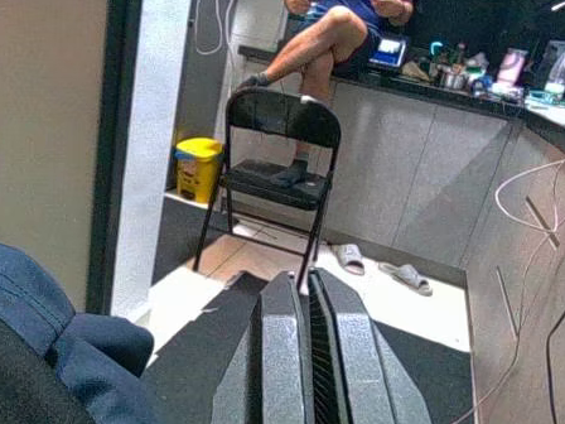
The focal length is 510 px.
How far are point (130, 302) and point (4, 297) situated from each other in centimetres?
111.9

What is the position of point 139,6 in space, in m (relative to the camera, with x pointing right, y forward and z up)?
(-0.272, 0.956, 0.388)

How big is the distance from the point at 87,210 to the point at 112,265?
5.71 inches

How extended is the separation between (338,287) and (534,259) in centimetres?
133.1

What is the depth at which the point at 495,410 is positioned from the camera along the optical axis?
3.913 feet

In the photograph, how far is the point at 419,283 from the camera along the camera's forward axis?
188.9 cm

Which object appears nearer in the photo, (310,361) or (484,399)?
(310,361)

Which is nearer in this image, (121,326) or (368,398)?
(368,398)

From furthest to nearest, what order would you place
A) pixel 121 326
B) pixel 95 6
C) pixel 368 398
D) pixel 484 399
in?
pixel 484 399 → pixel 95 6 → pixel 121 326 → pixel 368 398

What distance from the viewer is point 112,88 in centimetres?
98.3

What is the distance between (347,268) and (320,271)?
6.156 ft

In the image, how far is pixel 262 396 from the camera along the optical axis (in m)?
0.071

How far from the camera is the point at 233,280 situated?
170.5 cm

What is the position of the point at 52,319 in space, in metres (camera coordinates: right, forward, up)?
(-0.089, 0.190, -0.042)

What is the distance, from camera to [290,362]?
3.03 inches

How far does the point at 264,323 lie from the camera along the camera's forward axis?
8.2 centimetres

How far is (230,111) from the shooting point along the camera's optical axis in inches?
64.62

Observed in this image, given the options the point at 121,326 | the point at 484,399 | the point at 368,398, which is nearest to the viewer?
the point at 368,398

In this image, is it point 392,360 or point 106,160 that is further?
point 106,160

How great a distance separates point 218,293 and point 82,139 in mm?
780

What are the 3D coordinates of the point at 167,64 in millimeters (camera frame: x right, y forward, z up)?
(-252, 1102, 320)

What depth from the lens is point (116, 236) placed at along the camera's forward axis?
1.098m

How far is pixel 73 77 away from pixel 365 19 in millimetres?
1194
